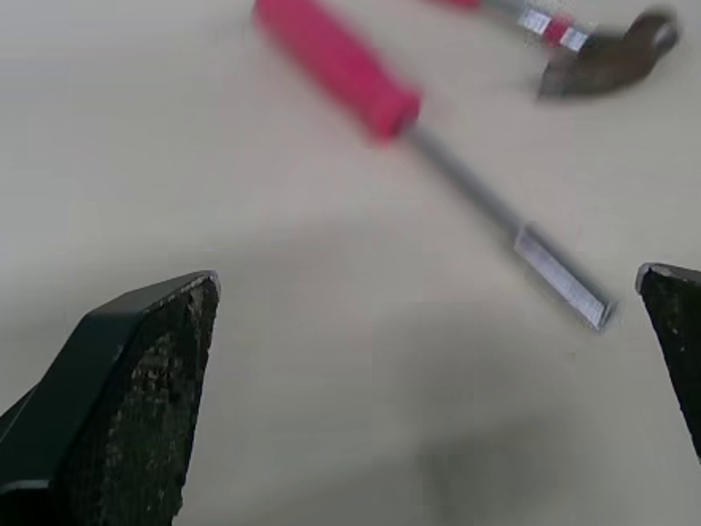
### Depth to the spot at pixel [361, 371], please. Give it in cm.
13.3 centimeters

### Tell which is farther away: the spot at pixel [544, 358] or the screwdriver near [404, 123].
The screwdriver near [404, 123]

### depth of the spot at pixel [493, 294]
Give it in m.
0.151 meters

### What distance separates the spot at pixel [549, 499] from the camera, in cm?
11.8 centimeters

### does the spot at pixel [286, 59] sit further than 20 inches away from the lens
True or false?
False

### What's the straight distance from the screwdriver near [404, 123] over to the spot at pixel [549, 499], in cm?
11.4 centimeters

